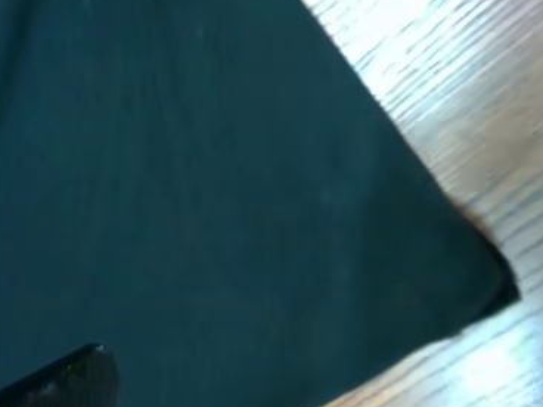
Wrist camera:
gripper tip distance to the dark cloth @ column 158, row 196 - 227 mm
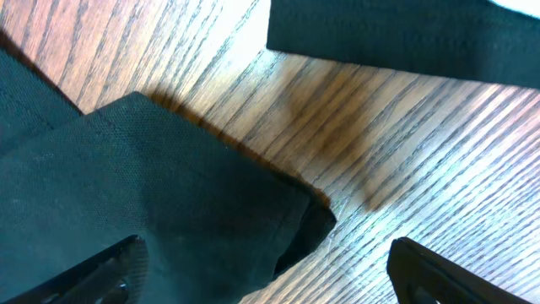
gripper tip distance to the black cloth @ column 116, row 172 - 67 mm
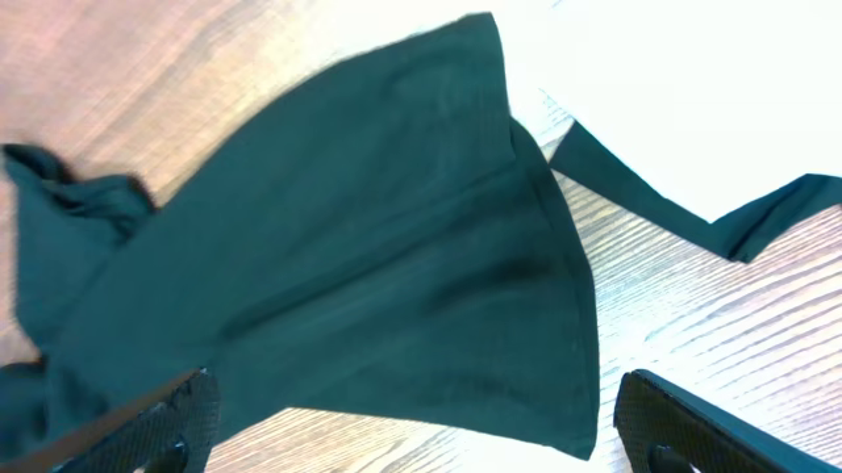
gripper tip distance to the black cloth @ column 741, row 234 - 295 mm
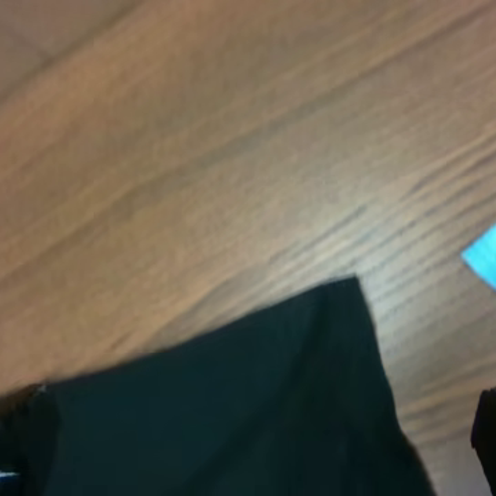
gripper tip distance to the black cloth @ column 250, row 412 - 216 mm
